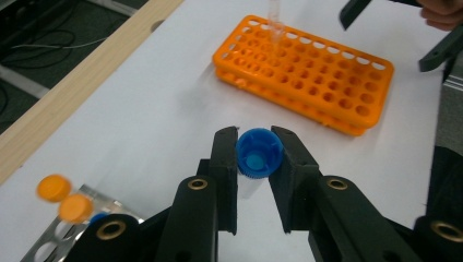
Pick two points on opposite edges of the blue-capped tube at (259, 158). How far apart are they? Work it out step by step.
Physical size ~ 1.9 cm
Endpoints: (259, 128), (259, 178)
Apparent size = 178 - 128 = 50 px
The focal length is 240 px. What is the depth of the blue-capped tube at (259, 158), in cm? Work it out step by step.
Distance from the camera = focal length * physical size / apparent size = 240 * 1.9 / 50 = 9.1 cm
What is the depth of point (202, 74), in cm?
40.0
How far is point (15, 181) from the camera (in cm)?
31.9
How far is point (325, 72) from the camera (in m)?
0.35
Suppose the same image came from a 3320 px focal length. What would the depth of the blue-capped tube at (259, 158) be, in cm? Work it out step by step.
Distance from the camera = focal length * physical size / apparent size = 3320 * 1.9 / 50 = 126.2 cm
